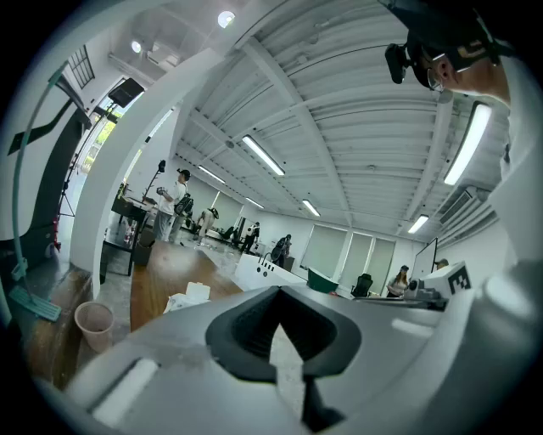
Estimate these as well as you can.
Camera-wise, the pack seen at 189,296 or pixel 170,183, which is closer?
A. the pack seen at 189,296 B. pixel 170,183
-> A
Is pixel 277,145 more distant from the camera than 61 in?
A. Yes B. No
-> A
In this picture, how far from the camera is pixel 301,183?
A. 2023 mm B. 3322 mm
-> B
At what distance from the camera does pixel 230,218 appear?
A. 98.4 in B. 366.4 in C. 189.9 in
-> C
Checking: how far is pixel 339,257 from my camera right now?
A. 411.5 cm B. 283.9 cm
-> A
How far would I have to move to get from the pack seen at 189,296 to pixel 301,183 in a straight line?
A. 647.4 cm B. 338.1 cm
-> B
